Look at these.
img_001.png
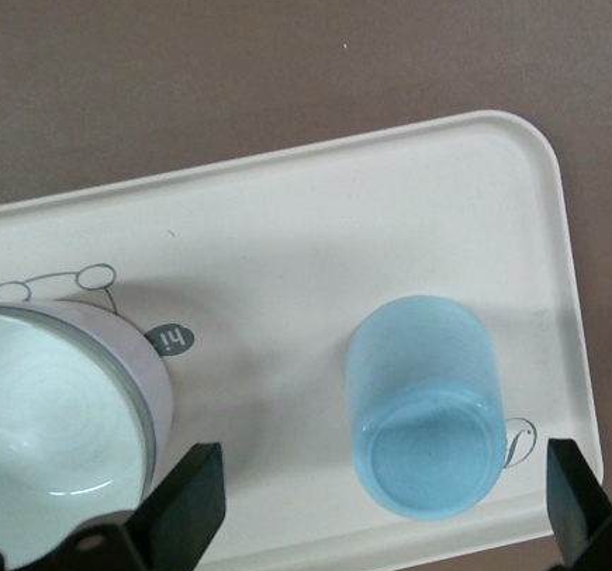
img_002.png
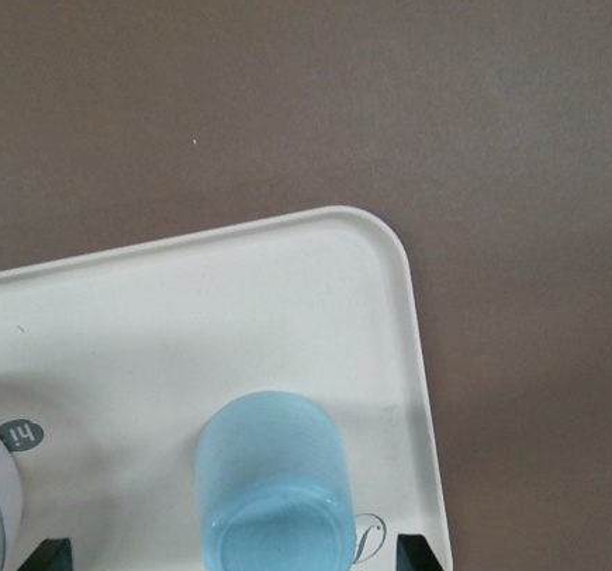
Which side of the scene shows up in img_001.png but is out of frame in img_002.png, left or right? Left
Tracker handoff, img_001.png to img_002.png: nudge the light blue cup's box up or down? Down
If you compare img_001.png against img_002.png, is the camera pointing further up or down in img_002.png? Up
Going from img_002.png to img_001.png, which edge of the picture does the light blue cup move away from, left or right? Left
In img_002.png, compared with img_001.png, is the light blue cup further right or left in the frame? Left
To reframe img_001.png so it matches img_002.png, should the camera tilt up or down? Up
